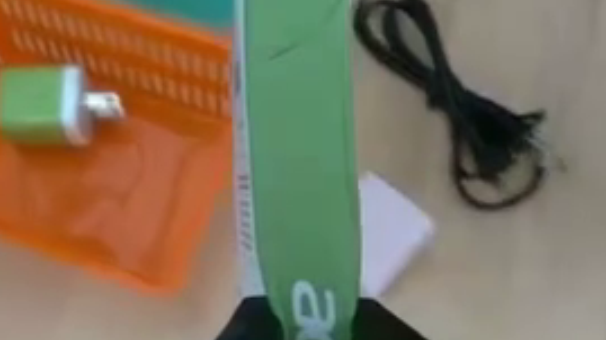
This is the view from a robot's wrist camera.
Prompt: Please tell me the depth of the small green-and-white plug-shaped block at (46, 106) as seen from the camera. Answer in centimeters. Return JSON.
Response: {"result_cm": 31.7}

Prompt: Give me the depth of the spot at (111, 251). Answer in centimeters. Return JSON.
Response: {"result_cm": 32.6}

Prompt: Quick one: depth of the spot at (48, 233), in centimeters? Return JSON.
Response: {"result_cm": 32.6}

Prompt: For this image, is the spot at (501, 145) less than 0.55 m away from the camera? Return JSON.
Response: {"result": true}

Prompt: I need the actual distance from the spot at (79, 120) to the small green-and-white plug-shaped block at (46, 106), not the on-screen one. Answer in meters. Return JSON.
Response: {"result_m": 0.016}

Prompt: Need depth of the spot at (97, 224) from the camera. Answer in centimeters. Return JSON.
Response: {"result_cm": 33.1}

